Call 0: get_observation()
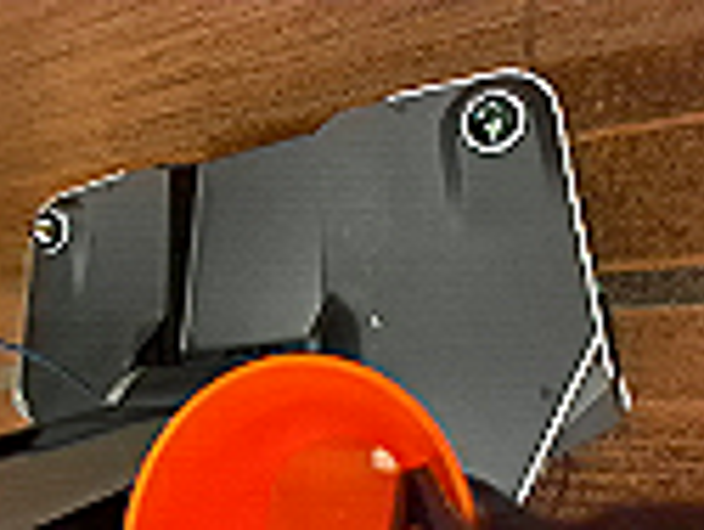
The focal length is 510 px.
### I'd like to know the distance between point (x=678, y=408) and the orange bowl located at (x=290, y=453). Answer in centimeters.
59.8cm

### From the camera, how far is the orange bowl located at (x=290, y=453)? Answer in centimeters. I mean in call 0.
17.3cm

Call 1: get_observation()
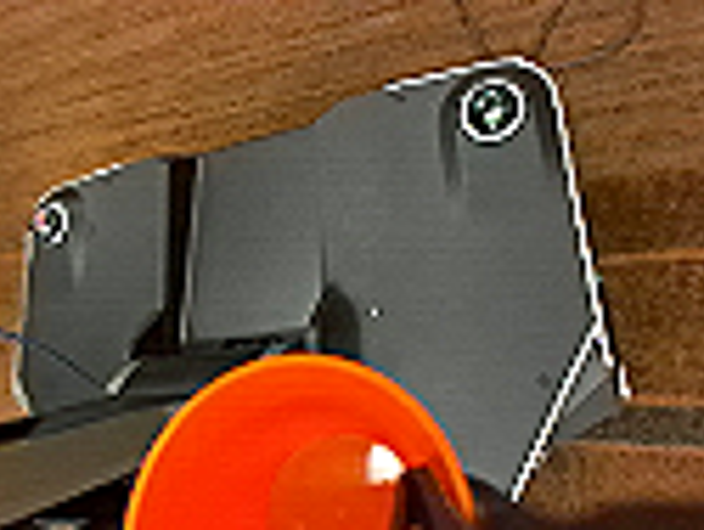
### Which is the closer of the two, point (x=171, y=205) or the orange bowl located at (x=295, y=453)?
the orange bowl located at (x=295, y=453)

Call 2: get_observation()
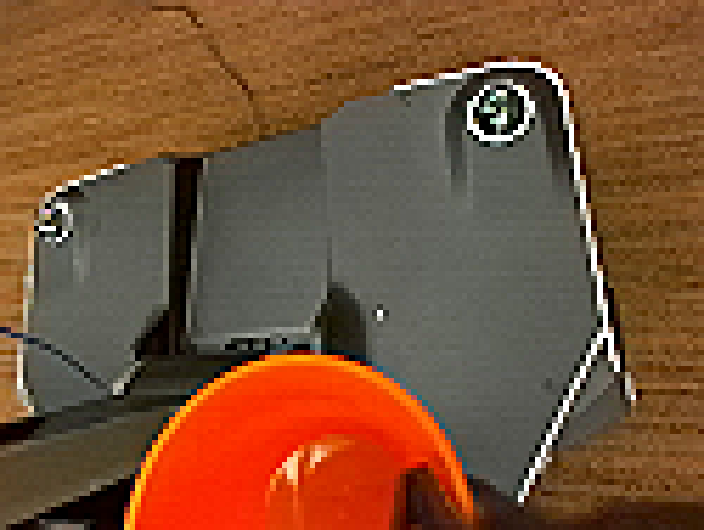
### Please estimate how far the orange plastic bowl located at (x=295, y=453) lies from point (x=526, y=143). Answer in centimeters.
34.5cm

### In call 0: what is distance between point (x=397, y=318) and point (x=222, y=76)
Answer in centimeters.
66.4cm

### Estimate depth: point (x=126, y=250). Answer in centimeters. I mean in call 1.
59.8cm

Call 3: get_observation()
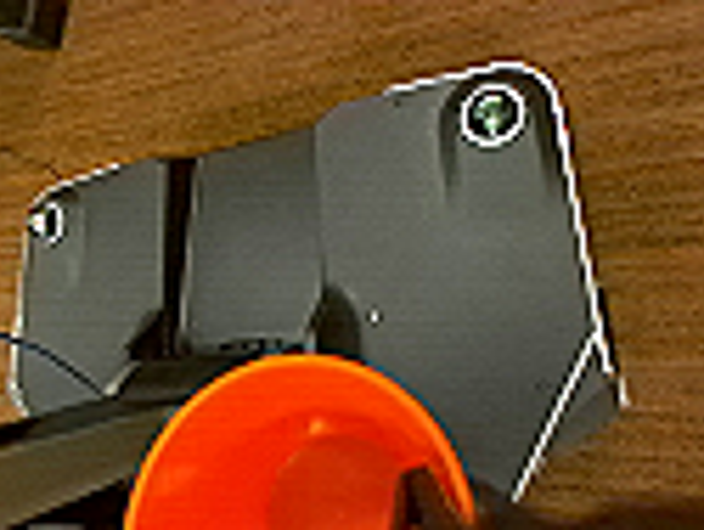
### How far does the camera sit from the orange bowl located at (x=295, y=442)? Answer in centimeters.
17.8cm

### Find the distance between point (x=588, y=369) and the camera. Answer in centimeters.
37.6cm

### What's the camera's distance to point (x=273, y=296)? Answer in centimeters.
53.8cm

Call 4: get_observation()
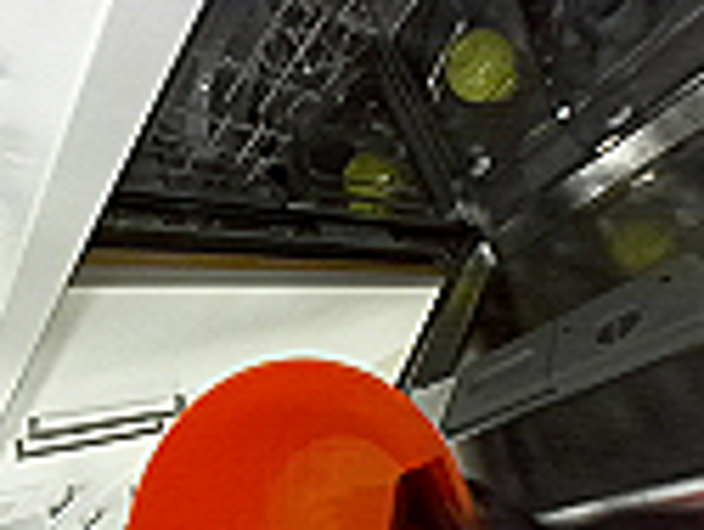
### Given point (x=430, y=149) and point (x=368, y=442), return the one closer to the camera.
point (x=368, y=442)

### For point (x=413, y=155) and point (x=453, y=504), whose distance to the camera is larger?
point (x=413, y=155)

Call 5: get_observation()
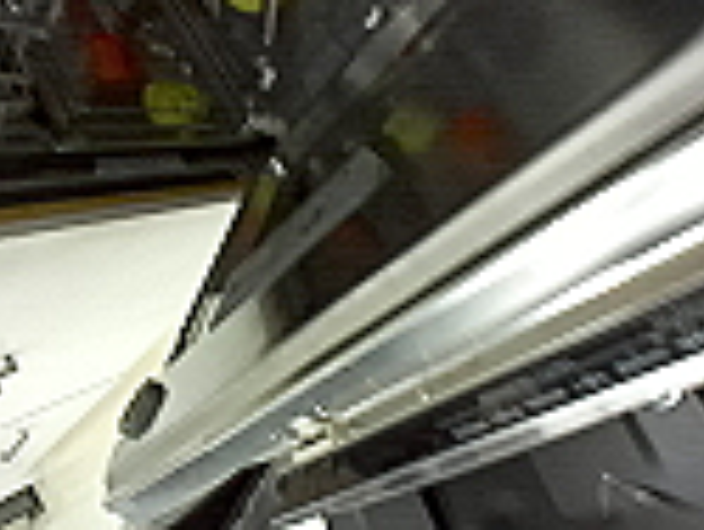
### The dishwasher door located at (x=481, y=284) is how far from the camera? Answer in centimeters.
16.7cm

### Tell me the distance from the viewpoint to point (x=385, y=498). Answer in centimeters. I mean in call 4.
18.0cm

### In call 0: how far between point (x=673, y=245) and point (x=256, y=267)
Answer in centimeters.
50.1cm

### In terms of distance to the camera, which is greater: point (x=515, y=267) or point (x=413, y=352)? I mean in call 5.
point (x=413, y=352)

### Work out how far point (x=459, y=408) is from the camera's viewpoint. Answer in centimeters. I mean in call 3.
40.4cm

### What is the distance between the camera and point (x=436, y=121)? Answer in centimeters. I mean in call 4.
86.5cm

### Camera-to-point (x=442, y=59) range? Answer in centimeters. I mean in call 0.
75.5cm

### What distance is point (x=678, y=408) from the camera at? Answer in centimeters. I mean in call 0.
59.7cm

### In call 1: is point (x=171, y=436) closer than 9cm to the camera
no

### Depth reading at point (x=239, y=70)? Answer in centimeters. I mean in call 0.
89.9cm

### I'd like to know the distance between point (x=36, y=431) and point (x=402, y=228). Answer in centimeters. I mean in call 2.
30.8cm

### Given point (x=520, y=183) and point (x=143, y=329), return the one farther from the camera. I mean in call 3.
point (x=143, y=329)

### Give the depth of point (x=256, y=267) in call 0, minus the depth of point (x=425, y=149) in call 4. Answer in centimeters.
-28.7cm

